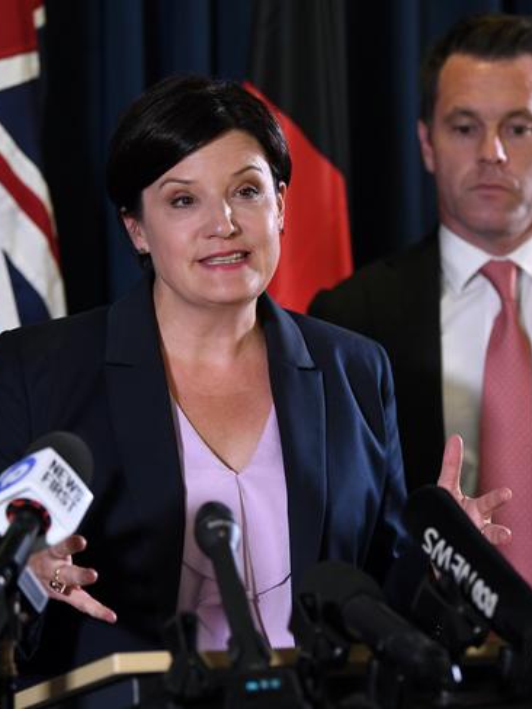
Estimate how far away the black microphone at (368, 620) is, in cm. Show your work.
Opposite edges: (290, 622), (452, 668)
Physical size across the view ~ 12.0 cm
Apparent size = sqrt((452 - 290)**2 + (668 - 622)**2) = 168 px
Focal length ~ 2540 px
Depth = focal length * physical size / apparent size = 2540 * 12.0 / 168 = 181.4 cm
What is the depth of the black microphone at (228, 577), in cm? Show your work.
Opposite edges: (207, 502), (253, 669)
Physical size across the view ~ 12.3 cm
Apparent size = sqrt((253 - 207)**2 + (669 - 502)**2) = 173 px
Depth = focal length * physical size / apparent size = 2540 * 12.3 / 173 = 180.6 cm
